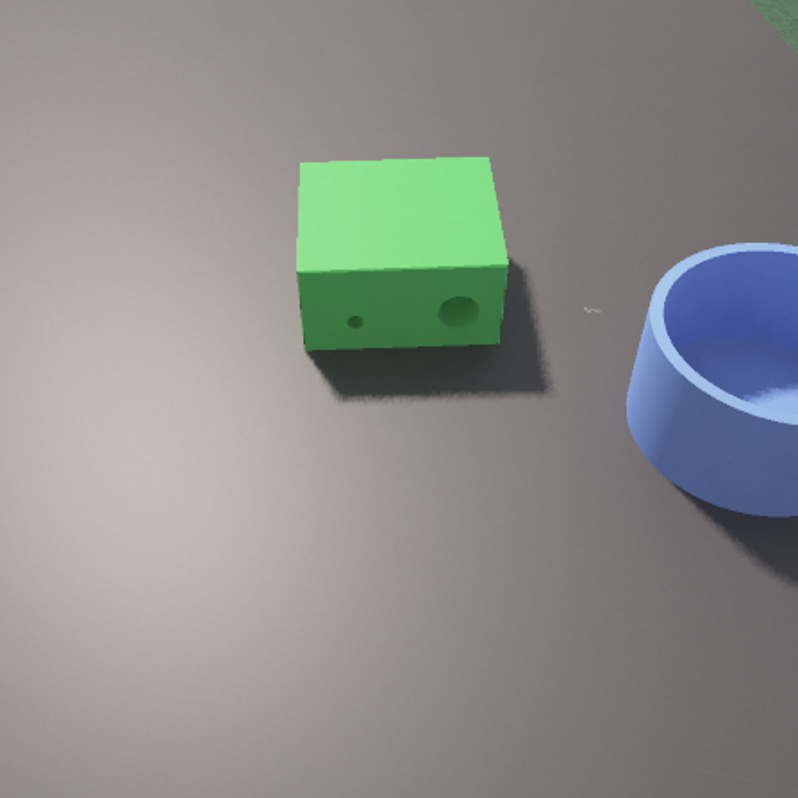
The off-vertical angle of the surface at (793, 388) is 90 deg.
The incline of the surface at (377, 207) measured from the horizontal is 0 deg.
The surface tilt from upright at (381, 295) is 0 deg.
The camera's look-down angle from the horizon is 46 deg.
